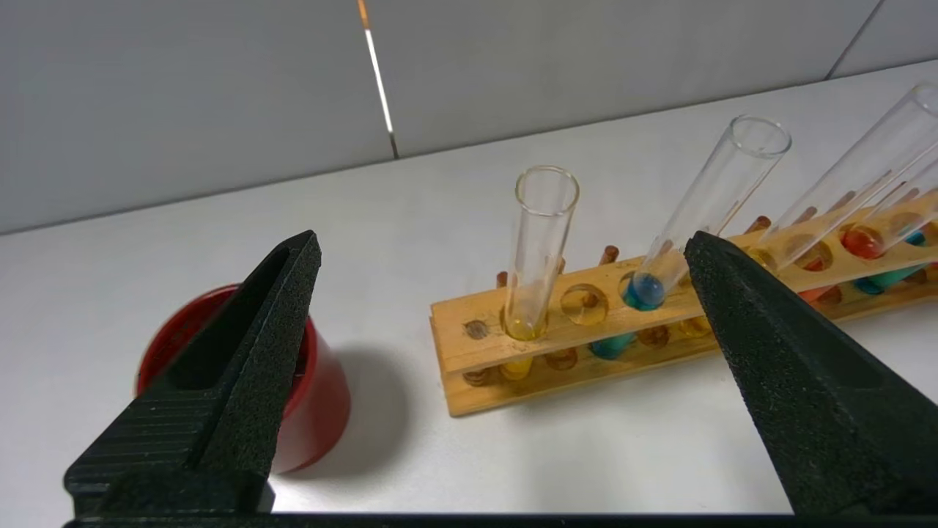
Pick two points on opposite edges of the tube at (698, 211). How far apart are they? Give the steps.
True size ≈ 1.8 cm
Edge pixels: (682, 198), (721, 230)
Size in the image = √((721 - 682)² + (230 - 198)²) = 50 px
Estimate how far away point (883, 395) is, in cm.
7.2
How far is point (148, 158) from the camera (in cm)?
35.2
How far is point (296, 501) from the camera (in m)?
0.266
